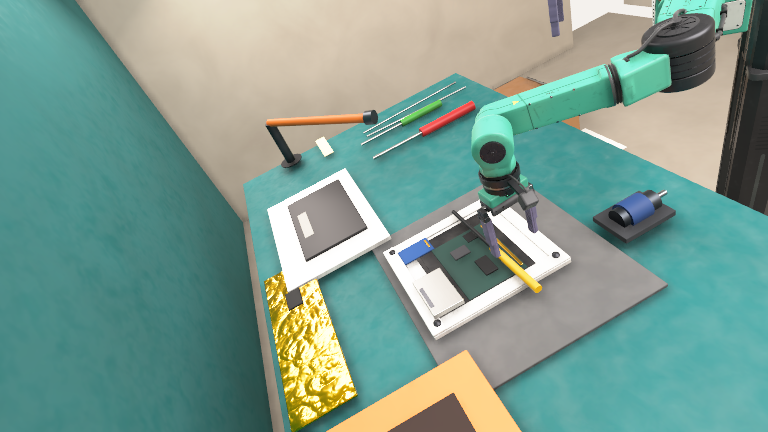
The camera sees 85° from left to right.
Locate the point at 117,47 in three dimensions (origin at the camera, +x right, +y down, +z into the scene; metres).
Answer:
(-1.419, -0.897, 2.237)

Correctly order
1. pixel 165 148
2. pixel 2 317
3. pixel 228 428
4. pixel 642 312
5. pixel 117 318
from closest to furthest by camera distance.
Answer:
pixel 642 312
pixel 2 317
pixel 117 318
pixel 228 428
pixel 165 148

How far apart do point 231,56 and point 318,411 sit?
2.233 meters

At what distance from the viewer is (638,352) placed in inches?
27.27

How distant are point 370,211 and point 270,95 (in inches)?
68.42

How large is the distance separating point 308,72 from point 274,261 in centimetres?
175.2

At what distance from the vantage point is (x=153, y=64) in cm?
233.2

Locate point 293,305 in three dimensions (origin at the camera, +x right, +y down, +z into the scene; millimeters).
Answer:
(-222, 220, 1032)

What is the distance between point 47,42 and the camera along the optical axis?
1563 millimetres

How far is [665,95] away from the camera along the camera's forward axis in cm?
238.8

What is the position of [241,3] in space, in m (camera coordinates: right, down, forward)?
(-0.791, -1.179, 2.332)

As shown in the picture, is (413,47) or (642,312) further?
(413,47)

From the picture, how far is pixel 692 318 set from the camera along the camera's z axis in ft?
2.305

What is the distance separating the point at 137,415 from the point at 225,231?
1.557 m

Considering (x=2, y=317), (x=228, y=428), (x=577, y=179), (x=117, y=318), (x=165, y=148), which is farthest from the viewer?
(x=165, y=148)

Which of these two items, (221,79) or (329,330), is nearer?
(329,330)

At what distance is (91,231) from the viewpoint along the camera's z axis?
1211mm

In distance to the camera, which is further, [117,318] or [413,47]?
[413,47]

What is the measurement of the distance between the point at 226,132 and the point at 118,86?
688mm

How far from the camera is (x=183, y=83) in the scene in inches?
95.63

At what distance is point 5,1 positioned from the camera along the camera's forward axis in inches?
56.12

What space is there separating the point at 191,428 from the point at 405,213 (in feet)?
2.790

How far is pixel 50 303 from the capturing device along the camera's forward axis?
3.043ft
